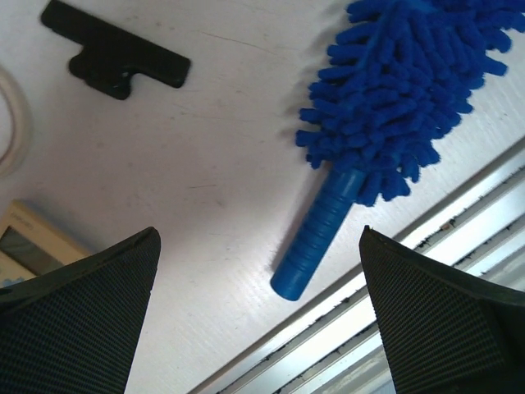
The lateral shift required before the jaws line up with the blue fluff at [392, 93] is 7.5 centimetres right.
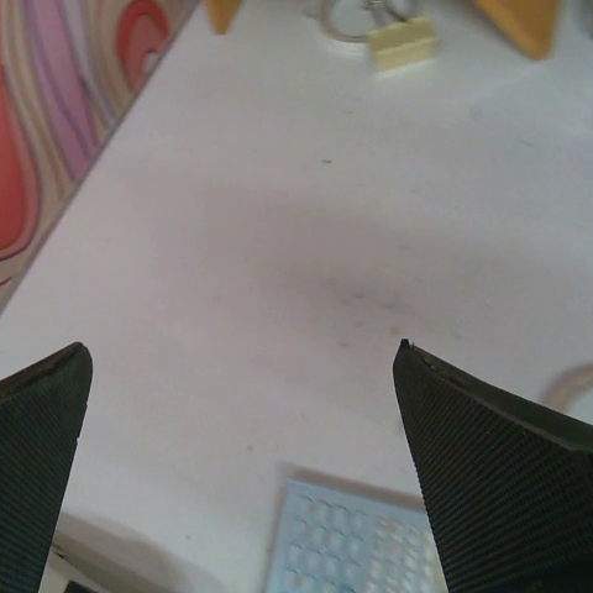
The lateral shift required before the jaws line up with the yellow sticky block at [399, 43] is 13.1 centimetres right.
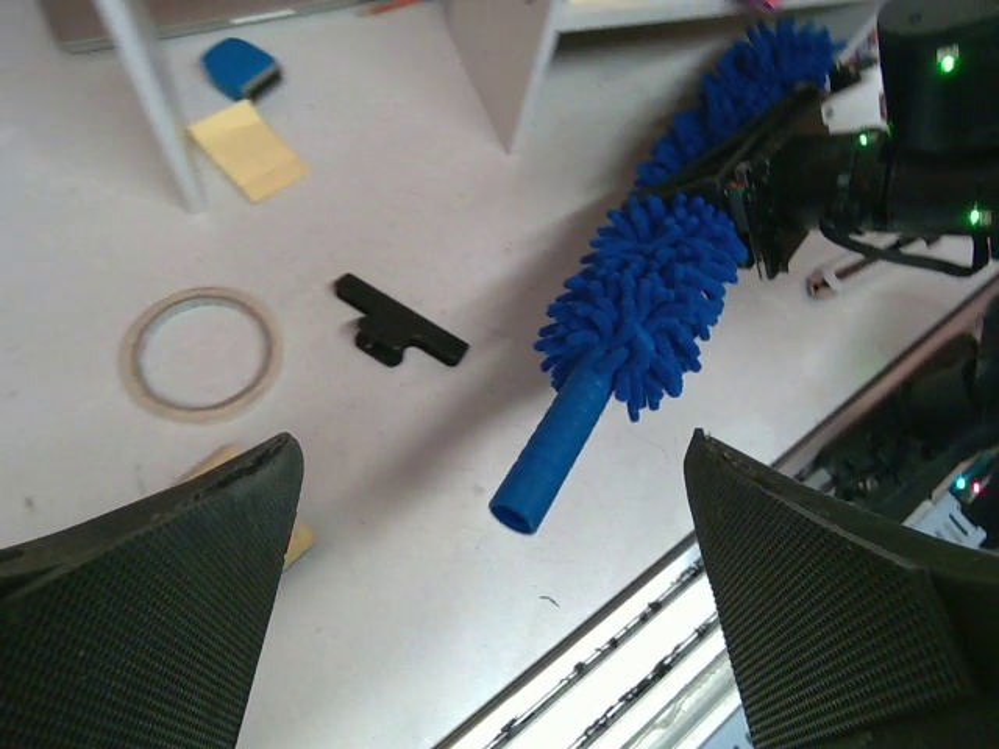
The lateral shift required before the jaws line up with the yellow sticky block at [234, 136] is 19.3 centimetres left.
